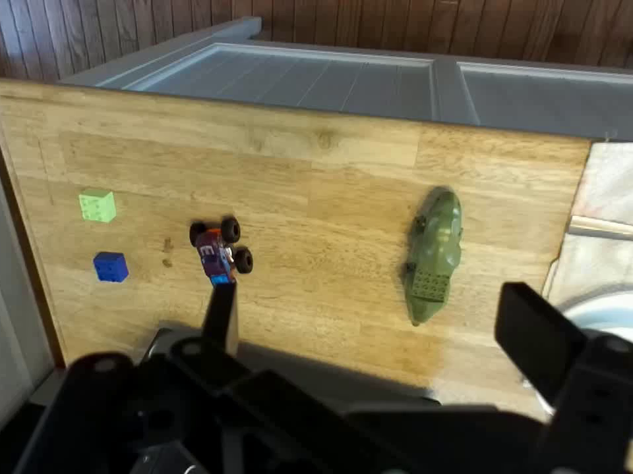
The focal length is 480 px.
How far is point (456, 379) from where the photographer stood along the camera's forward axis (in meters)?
0.588

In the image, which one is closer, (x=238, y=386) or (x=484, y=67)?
(x=238, y=386)

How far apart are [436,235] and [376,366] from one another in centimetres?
24.0

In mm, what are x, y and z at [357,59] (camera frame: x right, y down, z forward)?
(69, -309, 852)

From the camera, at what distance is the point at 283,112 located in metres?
0.462

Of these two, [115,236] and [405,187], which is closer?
[405,187]

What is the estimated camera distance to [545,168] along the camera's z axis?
1.438 feet

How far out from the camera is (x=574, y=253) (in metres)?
0.469

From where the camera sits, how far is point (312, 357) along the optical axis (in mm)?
624

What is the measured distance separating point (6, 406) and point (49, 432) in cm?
236.4

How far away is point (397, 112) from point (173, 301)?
0.363 meters

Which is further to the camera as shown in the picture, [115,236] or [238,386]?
[115,236]

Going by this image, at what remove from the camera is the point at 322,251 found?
532mm

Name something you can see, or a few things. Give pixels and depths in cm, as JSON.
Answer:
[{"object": "toy animal", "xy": [436, 254], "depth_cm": 43.7}]

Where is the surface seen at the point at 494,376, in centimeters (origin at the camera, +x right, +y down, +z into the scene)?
(20.2, 16.1, 57.2)

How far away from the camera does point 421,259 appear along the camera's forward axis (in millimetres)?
451

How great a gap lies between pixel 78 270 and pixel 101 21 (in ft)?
3.444

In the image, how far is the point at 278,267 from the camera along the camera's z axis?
1.825 feet
